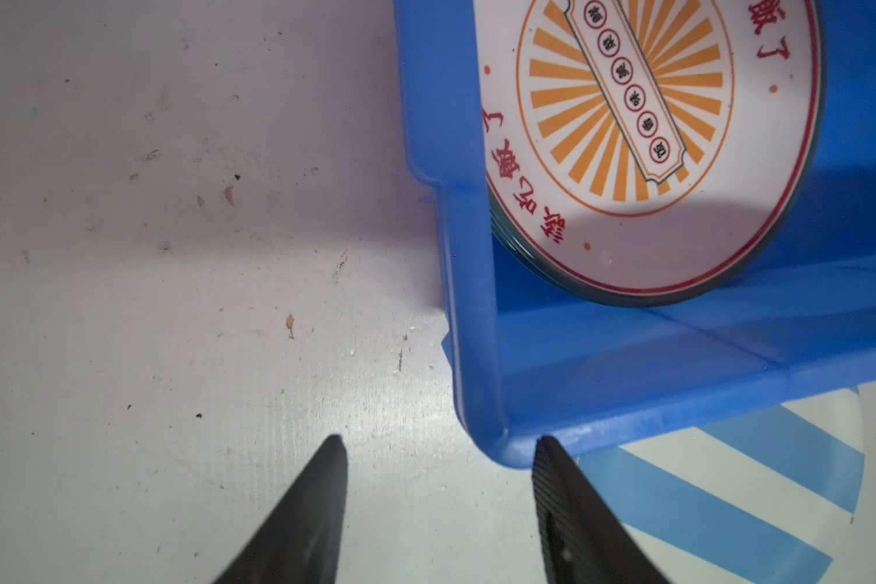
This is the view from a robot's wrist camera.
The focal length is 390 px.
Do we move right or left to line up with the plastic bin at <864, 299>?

Right

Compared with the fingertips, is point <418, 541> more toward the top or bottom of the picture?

Bottom

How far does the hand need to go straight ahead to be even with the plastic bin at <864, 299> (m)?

0.079 meters

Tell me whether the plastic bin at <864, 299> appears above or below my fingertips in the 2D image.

Above

